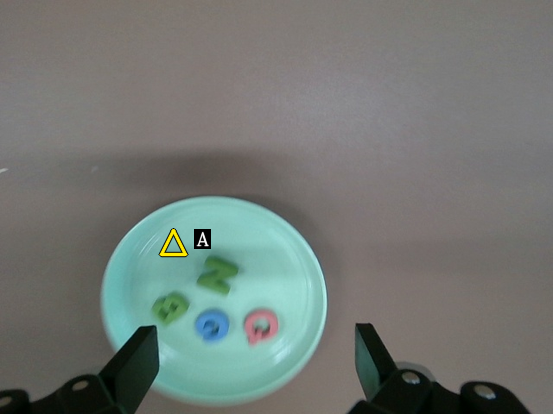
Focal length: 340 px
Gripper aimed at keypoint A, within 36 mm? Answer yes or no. no
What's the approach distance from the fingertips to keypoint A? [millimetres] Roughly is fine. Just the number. 144
